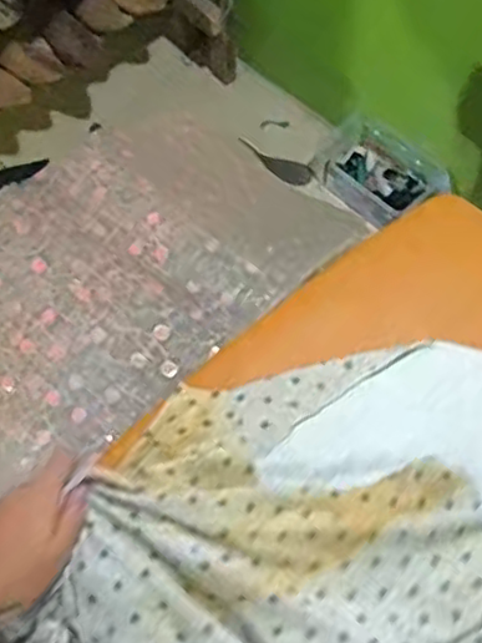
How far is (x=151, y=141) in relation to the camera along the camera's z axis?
3.043 feet

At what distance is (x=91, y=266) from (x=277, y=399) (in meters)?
0.296

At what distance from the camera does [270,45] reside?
156.6 cm

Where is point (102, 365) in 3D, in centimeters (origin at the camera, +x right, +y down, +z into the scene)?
(-14.2, 4.5, 80.7)

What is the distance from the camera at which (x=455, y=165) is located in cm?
148.3

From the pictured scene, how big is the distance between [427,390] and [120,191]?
1.364 feet

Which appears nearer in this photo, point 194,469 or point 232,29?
point 194,469

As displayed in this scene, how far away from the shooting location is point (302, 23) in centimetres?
151.8

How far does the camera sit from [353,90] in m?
1.568

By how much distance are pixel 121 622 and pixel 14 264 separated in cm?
43.1

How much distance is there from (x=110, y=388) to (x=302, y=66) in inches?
39.81

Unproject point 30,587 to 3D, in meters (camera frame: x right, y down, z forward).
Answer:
(-0.144, 0.181, 0.544)

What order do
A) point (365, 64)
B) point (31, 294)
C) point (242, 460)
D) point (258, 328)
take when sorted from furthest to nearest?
point (365, 64), point (31, 294), point (258, 328), point (242, 460)

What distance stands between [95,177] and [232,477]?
413 millimetres

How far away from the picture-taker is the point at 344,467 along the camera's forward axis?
0.622 m

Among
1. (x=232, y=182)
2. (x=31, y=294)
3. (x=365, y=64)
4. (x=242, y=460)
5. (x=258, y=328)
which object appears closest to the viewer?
(x=242, y=460)

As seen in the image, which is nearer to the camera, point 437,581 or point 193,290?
point 437,581

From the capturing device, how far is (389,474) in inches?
24.43

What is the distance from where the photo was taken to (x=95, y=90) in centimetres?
180.9

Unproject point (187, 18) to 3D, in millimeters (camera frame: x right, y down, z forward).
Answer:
(-119, -676, 1703)

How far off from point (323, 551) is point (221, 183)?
1.687 ft

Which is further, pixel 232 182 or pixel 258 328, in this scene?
pixel 232 182

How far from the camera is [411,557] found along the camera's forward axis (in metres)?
0.585
